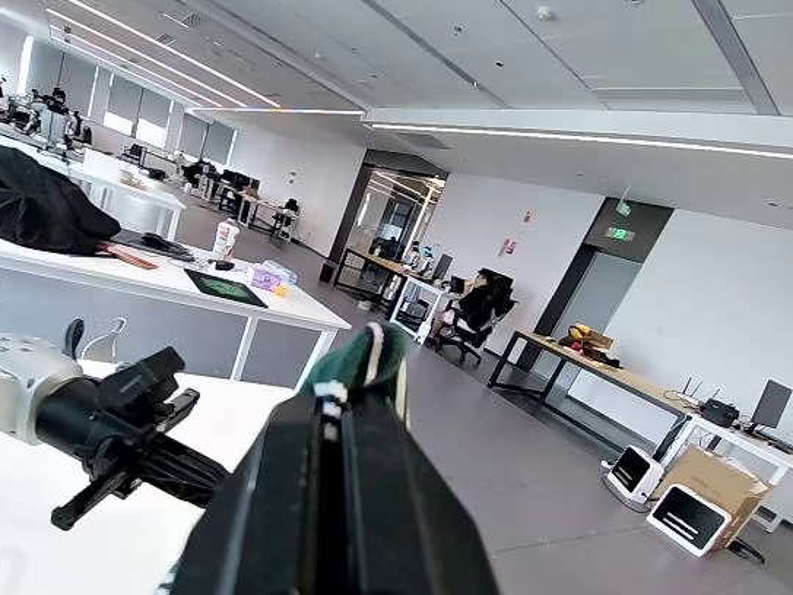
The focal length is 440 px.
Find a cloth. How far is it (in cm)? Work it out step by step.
Location: (16, 198)
Edge pixels: (0, 237), (42, 166)
Size in pixels = √((42 - 0)² + (237 - 166)²) = 82 px
True size ≈ 18.6 cm
Distance from the camera = focal length · true size / size in pixels = 440 · 18.6 / 82 = 99.8 cm
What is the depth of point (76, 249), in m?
1.016
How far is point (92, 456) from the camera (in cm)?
28.8
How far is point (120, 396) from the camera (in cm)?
30.3
